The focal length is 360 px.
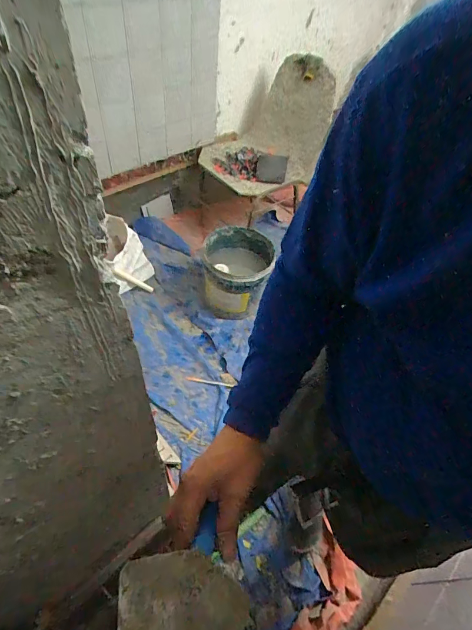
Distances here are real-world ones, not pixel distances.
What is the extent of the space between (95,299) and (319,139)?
5.546 feet

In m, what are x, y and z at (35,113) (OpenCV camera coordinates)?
(-0.088, -0.088, 0.158)

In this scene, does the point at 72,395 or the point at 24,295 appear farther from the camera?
the point at 72,395

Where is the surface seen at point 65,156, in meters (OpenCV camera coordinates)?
(-0.084, -0.078, 0.178)

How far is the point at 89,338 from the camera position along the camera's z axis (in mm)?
276

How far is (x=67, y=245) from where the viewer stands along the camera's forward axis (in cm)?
21.2

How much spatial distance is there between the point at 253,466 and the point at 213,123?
1686mm

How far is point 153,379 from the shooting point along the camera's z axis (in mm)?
1421

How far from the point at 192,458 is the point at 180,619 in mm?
1015

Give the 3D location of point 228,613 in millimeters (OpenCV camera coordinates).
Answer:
(-6, 227, 275)

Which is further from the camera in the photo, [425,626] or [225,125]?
[225,125]

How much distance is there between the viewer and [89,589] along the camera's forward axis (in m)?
0.712

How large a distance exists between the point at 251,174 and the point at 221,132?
0.911 feet

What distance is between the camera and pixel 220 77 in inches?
60.94

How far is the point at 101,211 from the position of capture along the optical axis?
0.213 metres

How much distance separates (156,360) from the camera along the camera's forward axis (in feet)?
4.867

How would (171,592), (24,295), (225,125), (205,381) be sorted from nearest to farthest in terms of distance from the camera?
(24,295)
(171,592)
(205,381)
(225,125)

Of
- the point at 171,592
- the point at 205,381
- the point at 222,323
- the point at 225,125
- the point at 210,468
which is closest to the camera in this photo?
the point at 171,592

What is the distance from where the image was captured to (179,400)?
138.4 cm

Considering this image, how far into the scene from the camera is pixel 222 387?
1.394m

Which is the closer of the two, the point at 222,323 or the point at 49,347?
the point at 49,347

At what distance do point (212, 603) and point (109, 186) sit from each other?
1.678 metres

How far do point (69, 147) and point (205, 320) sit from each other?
57.03 inches
